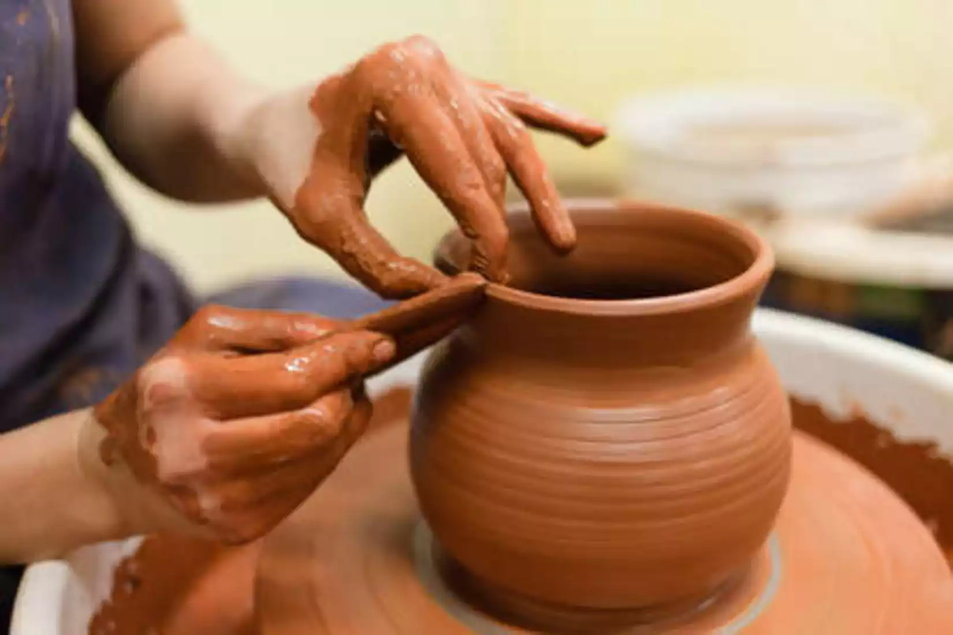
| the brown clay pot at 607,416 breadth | 7 inches. |
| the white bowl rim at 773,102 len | 10 inches. |
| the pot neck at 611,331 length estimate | 5 inches. |
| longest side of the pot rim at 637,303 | 5 inches. |
